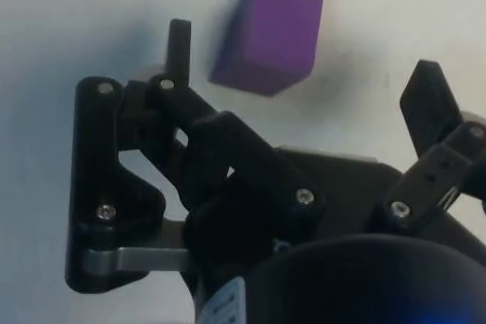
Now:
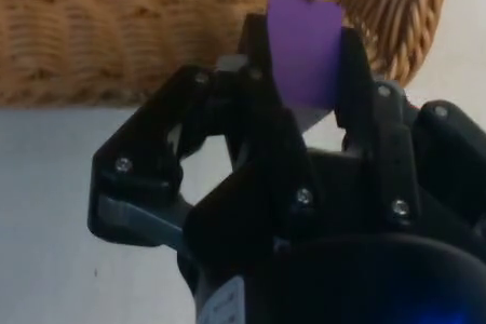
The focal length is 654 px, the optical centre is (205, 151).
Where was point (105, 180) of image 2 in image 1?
moved
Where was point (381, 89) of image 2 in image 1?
moved
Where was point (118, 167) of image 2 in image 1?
moved
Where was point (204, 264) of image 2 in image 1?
on the gripper
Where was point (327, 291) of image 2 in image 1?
on the gripper
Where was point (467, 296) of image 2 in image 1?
on the gripper
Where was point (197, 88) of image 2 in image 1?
moved
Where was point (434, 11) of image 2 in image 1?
out of view
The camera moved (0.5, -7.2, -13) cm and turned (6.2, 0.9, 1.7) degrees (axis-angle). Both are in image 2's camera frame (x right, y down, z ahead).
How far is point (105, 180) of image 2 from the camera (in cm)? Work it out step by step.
Same point in image 1: it moved, so can't triangulate
Depth by eye ≈ 15.6 cm
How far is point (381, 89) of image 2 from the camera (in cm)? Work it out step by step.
Same point in image 1: it moved, so can't triangulate
Depth by eye ≈ 18.1 cm
